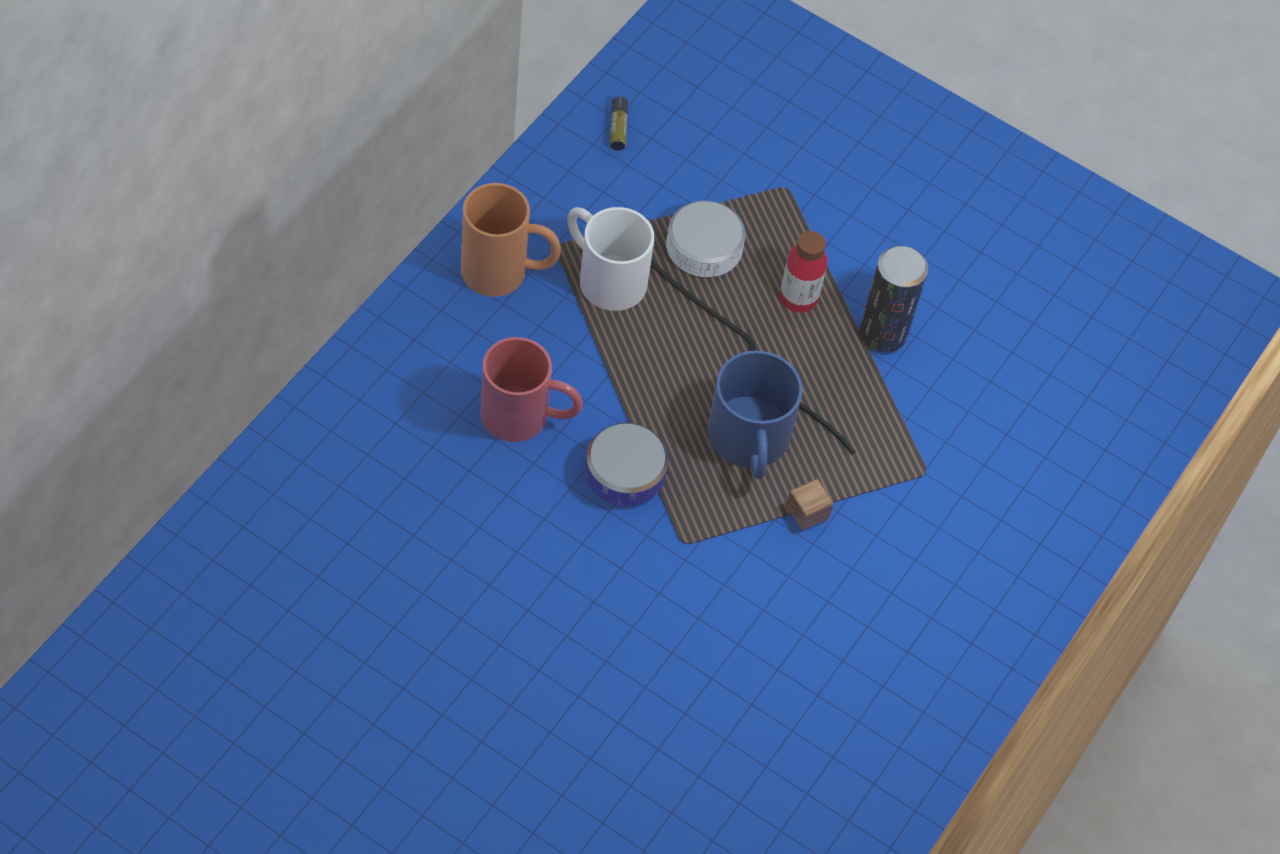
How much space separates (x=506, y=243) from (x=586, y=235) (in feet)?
0.286

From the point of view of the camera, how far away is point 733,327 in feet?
8.845

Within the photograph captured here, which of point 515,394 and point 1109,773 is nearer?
point 515,394

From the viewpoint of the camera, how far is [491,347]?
2.556 m

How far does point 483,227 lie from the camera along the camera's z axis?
2.702m

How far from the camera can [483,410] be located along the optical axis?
2593 mm

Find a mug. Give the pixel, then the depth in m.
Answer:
[613,256], 2.734 m

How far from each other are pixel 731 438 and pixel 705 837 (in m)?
0.426

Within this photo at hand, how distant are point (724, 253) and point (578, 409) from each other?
268 millimetres

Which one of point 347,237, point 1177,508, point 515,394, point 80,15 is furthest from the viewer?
point 347,237

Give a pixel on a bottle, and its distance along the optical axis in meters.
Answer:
[804, 273], 2.659 meters

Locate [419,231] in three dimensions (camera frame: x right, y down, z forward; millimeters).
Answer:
(-304, -270, 3429)

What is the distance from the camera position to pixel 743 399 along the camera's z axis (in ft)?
8.693

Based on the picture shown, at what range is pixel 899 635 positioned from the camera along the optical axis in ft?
8.279

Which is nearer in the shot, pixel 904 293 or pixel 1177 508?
pixel 1177 508

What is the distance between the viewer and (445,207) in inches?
136.39

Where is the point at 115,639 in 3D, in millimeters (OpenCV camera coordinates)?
(-517, 210, 2449)

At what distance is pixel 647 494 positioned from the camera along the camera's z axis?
256.0 cm

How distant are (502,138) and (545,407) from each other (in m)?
1.007
